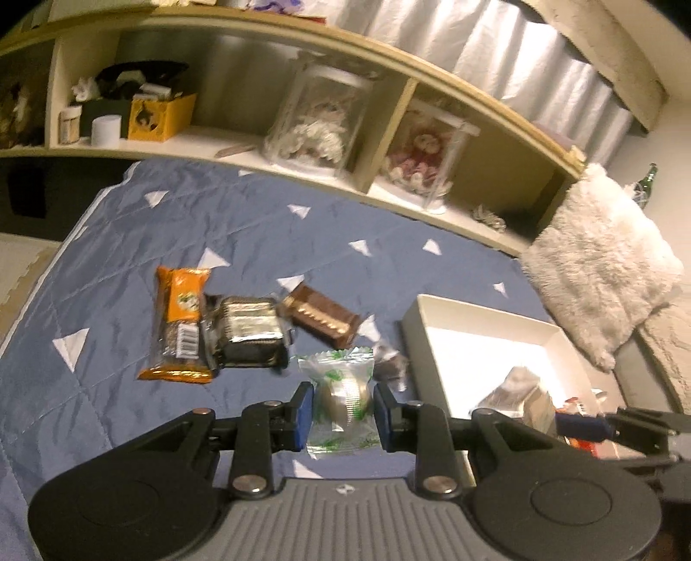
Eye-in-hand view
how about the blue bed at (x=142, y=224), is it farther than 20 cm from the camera yes
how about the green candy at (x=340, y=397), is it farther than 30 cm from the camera no
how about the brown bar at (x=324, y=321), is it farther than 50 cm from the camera no
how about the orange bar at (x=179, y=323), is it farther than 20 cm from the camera yes
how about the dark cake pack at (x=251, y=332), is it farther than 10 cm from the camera yes
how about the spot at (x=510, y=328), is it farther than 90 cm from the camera no
